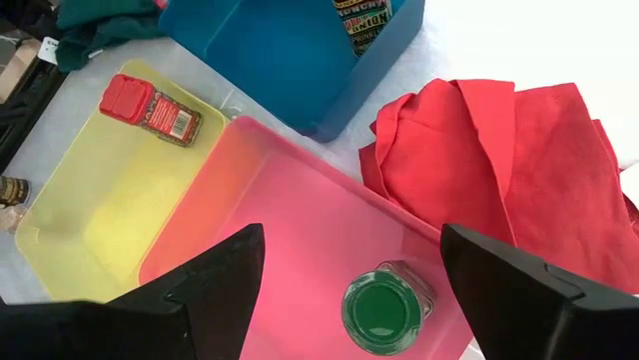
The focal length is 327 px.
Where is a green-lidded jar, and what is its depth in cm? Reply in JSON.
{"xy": [385, 310], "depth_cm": 17.6}
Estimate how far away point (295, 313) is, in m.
0.307
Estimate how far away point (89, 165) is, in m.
0.407
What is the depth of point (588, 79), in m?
0.268
